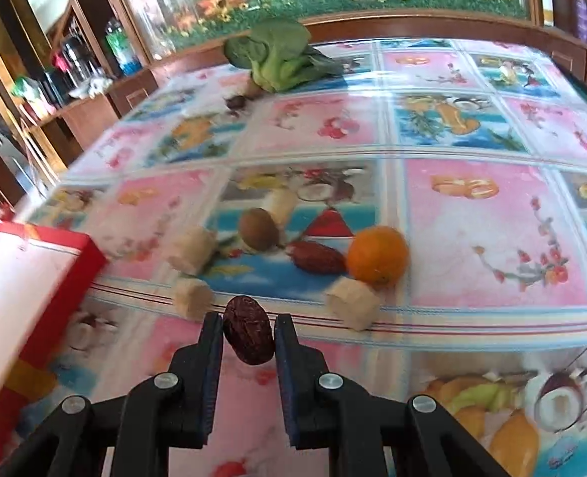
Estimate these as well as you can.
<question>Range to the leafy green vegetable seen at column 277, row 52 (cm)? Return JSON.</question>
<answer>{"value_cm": 33.3}</answer>
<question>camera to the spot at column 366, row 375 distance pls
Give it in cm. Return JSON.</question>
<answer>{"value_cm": 12.3}</answer>
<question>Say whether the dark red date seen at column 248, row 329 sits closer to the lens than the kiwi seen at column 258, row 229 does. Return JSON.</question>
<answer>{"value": true}</answer>
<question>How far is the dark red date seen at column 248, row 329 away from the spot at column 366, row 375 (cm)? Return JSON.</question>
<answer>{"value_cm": 5.7}</answer>
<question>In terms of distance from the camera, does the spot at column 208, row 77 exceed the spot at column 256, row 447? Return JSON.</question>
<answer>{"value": true}</answer>
